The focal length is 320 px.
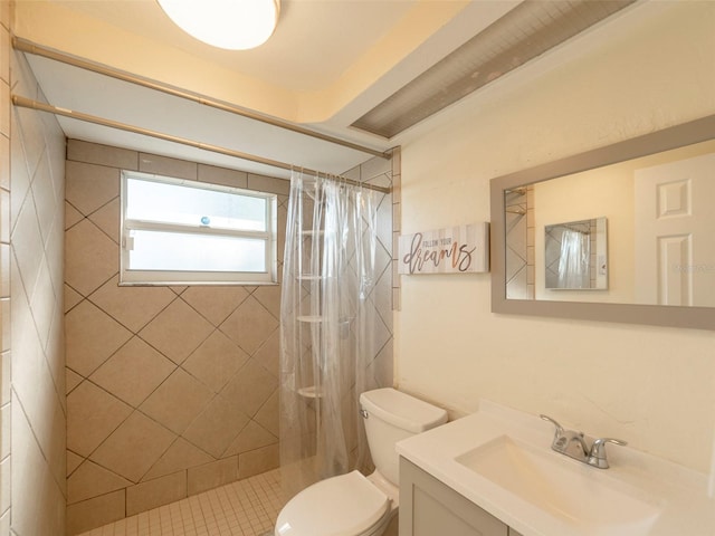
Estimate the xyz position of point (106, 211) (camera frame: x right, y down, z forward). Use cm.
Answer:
(-137, -31, 175)

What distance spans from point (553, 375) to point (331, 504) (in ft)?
3.19

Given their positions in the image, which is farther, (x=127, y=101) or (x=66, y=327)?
(x=66, y=327)

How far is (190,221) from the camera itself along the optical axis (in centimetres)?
208

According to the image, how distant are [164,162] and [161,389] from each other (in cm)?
135

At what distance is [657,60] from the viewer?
2.94 ft

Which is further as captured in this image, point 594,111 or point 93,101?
point 93,101

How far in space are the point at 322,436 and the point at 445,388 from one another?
719mm

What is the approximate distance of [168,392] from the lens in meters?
1.90

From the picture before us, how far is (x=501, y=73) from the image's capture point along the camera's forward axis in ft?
3.83

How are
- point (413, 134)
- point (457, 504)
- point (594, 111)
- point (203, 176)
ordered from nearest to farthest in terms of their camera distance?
point (457, 504) → point (594, 111) → point (413, 134) → point (203, 176)

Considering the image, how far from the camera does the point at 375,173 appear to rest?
1.93 meters

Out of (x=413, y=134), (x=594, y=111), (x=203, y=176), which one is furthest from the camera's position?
(x=203, y=176)

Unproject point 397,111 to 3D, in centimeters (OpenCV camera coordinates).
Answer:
(18, -72, 146)

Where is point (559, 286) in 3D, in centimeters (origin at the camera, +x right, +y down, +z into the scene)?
(70, 6, 110)

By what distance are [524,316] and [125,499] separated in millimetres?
2293

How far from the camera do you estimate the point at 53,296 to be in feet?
4.68

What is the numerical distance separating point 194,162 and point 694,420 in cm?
247

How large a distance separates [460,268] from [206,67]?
1333mm

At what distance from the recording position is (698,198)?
0.83m

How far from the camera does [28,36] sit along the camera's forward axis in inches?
39.6

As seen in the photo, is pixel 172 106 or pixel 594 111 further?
pixel 172 106

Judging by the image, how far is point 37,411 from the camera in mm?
1210
